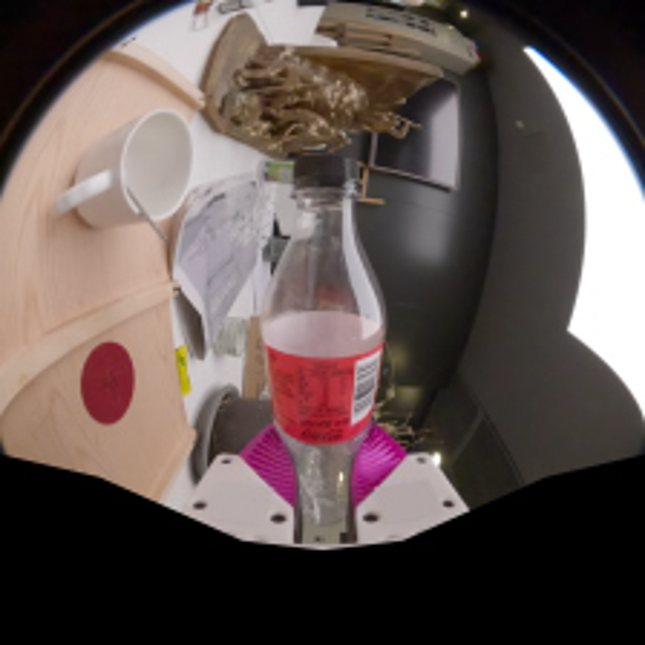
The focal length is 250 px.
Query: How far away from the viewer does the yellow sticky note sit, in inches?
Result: 14.4
